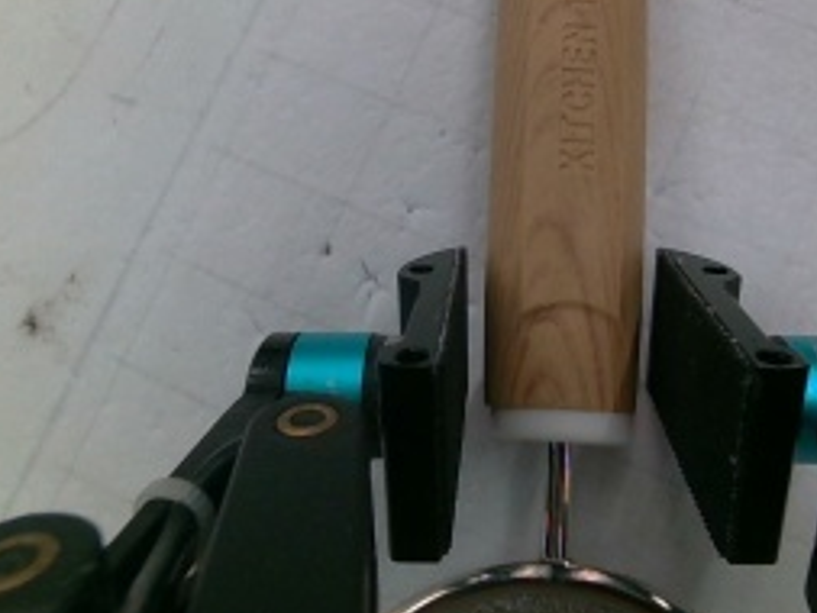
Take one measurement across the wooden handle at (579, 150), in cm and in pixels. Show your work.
Physical size ≈ 2.2 cm
Opposite edges: (492, 150), (644, 150)
Size in pixels = 644 − 492 = 152 px
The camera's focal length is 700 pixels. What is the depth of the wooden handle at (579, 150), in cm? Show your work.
Depth = focal length × physical size ÷ size in pixels = 700 × 2.2 ÷ 152 = 10.1 cm
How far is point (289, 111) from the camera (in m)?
0.123
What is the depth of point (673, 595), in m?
0.105
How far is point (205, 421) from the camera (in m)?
0.114
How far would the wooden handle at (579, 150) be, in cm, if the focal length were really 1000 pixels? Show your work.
Depth = focal length × physical size ÷ size in pixels = 1000 × 2.2 ÷ 152 = 14.5 cm
